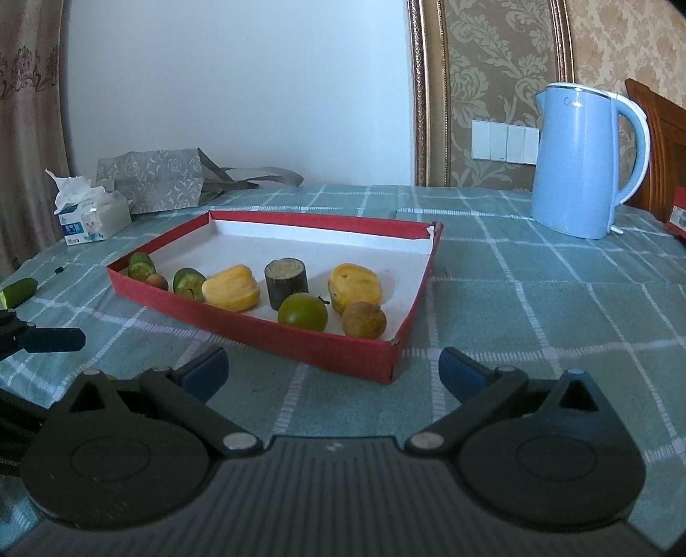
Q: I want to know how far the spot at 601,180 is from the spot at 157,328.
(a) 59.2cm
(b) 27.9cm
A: (a)
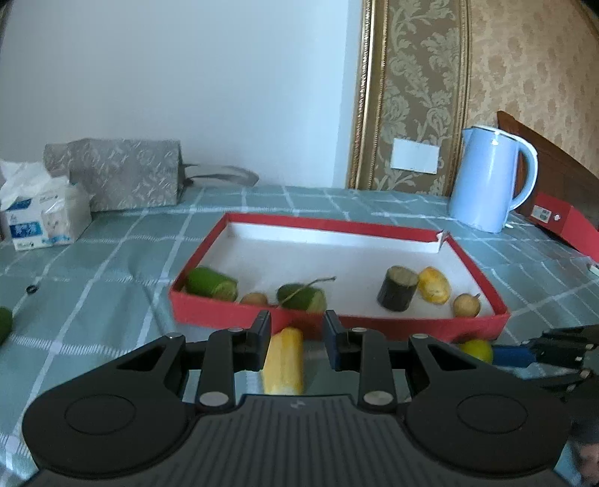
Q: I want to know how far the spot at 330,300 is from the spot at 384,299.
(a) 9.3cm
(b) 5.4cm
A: (b)
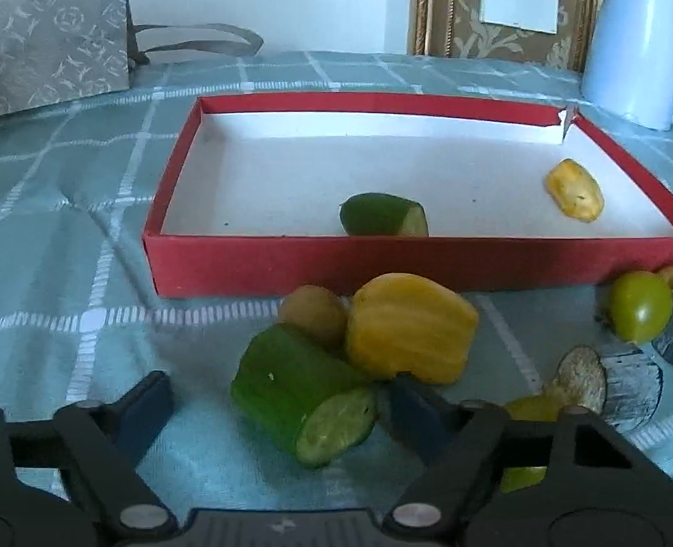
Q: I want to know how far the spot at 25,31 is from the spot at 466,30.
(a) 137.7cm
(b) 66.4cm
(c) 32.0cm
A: (b)
